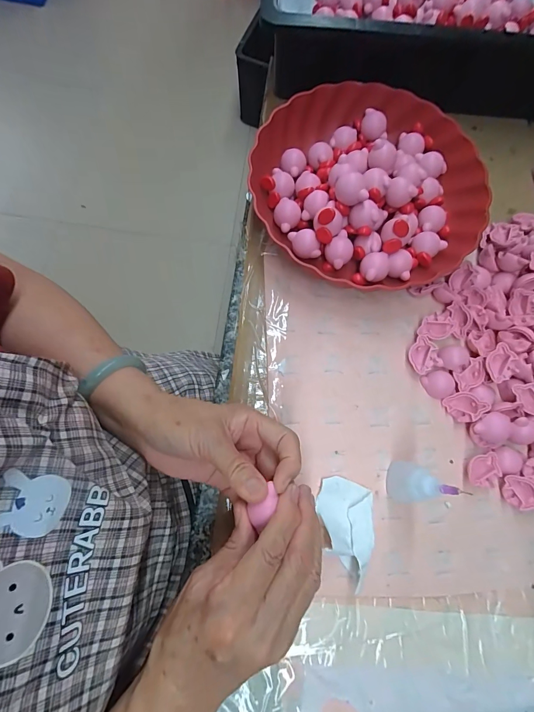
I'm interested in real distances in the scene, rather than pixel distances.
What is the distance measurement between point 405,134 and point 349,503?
0.412 m

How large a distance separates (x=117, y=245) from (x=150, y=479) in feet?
4.014

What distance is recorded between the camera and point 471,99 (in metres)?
0.424

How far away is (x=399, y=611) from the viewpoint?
0.287 m

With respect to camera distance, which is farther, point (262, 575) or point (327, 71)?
point (327, 71)

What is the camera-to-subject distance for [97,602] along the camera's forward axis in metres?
0.203

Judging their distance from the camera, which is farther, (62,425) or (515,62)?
(515,62)

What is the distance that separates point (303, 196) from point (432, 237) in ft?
0.475

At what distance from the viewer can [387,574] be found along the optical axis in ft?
0.966

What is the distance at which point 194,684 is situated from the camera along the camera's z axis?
19.0cm

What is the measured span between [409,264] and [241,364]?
0.663 feet

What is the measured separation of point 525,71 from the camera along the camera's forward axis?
0.383 metres

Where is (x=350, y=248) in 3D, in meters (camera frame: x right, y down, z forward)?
(0.087, -0.111, 0.345)

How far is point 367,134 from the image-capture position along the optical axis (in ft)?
1.307

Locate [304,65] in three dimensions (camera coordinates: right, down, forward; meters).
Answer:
(0.045, -0.355, 0.408)

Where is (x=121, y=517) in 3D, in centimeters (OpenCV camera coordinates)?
(-9.4, 10.4, 21.5)

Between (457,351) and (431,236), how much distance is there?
12.6 centimetres

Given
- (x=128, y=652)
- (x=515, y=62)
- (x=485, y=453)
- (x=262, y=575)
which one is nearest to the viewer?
(x=262, y=575)

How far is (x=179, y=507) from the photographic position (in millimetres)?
341

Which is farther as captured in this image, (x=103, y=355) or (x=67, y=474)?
(x=103, y=355)

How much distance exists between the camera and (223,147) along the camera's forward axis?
5.183 feet

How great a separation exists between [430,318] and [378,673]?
32.0 centimetres

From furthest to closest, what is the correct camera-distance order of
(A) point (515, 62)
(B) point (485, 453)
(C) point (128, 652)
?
(A) point (515, 62)
(B) point (485, 453)
(C) point (128, 652)
